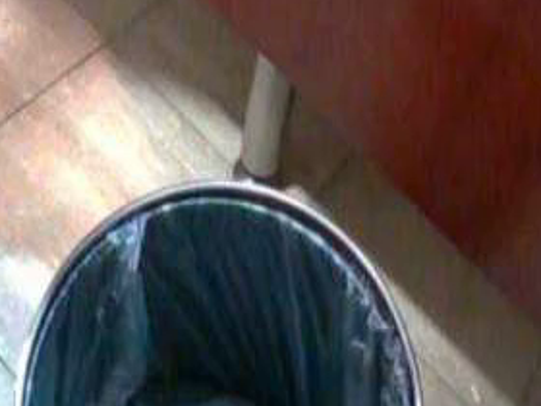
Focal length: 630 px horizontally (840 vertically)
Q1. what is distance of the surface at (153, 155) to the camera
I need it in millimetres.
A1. About 801 mm

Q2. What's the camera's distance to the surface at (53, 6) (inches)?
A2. About 34.9 in

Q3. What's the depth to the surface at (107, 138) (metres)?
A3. About 0.803 m

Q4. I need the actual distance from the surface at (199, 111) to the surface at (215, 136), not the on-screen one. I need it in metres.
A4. About 0.036 m

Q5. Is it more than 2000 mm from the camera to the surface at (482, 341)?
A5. No

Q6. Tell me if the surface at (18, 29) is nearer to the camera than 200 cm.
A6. Yes

